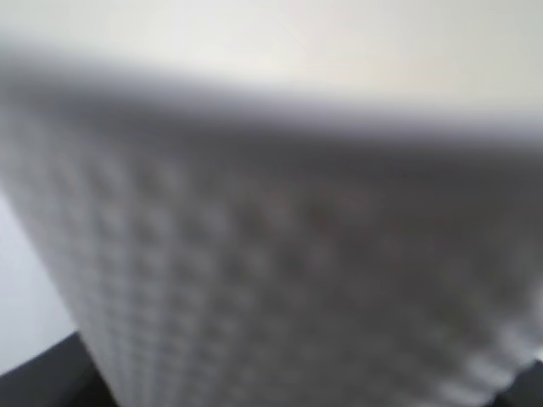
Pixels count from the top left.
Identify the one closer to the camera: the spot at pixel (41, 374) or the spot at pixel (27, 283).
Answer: the spot at pixel (41, 374)
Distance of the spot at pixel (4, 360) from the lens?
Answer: ~146 mm
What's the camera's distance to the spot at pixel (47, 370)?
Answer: ~69 mm
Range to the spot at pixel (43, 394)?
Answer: ~63 mm
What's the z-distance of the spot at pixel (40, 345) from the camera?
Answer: ~152 mm
